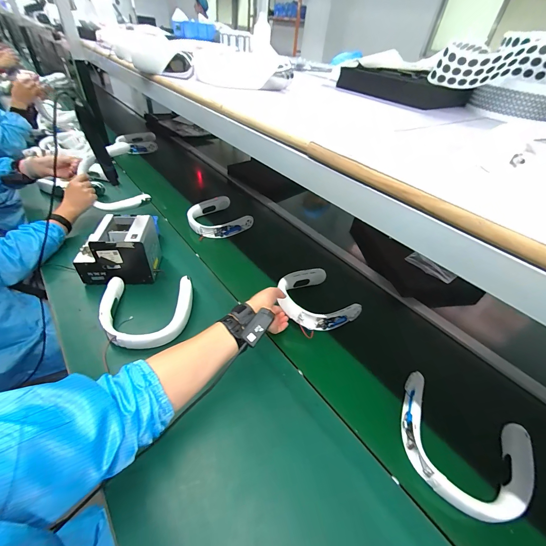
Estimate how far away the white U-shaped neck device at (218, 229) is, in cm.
100.8
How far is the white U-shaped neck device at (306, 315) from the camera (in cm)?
73.7
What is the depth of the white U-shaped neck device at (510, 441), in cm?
50.9
